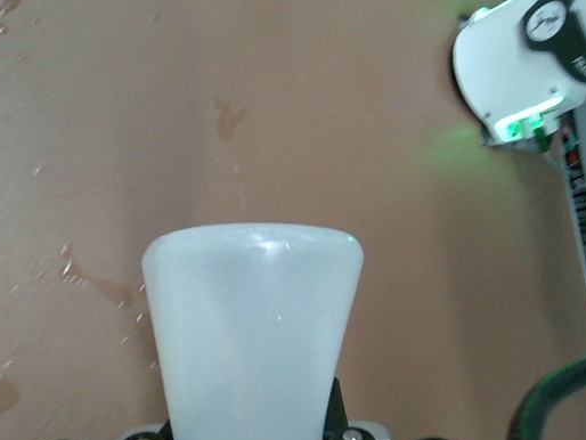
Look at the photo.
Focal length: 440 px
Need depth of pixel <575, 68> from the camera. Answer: 474 millimeters or so.
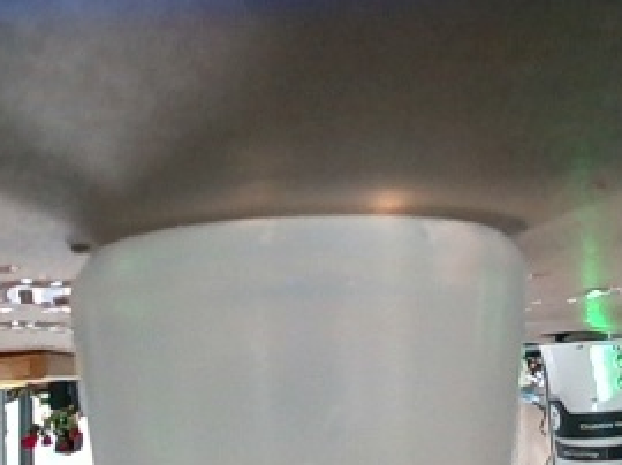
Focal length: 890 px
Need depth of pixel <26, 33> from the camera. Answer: 56 millimeters or so.
